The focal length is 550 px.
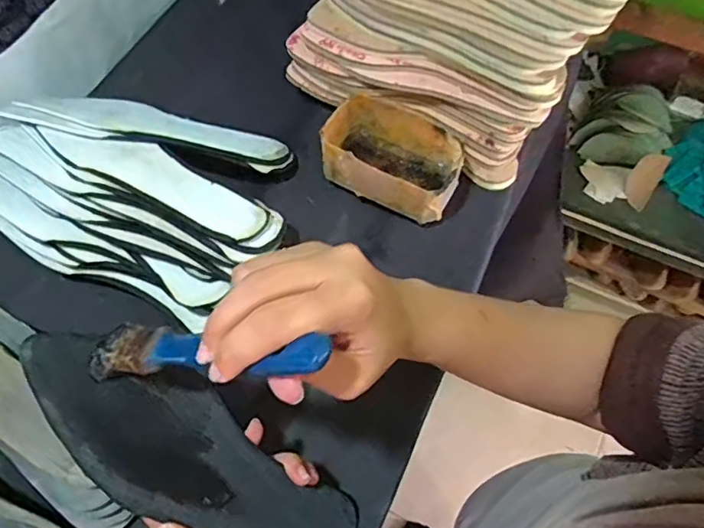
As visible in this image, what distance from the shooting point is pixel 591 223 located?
86.1 cm

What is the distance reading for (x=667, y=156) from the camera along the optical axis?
0.870m

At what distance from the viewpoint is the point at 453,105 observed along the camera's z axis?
1.710ft

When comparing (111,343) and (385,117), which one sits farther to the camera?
(385,117)

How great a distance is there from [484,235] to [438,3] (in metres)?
0.220

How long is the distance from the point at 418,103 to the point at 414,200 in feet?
0.335

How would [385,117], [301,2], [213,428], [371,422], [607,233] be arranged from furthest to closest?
[607,233]
[301,2]
[385,117]
[371,422]
[213,428]

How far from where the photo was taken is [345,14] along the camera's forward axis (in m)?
0.521

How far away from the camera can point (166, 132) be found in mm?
529

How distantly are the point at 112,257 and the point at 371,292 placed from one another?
0.328 meters

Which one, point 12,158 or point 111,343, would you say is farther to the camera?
point 12,158

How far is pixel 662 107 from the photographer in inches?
35.19

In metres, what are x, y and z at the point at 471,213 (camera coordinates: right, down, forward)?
(0.119, -0.050, 0.548)

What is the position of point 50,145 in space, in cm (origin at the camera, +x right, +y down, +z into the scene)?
(-27.4, -10.8, 50.2)

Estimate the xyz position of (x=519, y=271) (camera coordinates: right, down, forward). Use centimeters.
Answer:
(35.5, 1.5, 116.7)

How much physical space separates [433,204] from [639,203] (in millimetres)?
517

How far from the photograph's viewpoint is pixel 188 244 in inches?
18.30

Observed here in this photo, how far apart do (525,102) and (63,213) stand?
0.420 metres

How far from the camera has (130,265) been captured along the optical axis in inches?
19.12

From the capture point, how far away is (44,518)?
0.382m

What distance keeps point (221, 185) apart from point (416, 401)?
25.4cm

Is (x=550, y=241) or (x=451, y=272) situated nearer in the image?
(x=451, y=272)

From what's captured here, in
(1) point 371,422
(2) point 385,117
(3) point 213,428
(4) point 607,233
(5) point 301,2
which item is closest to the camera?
(3) point 213,428
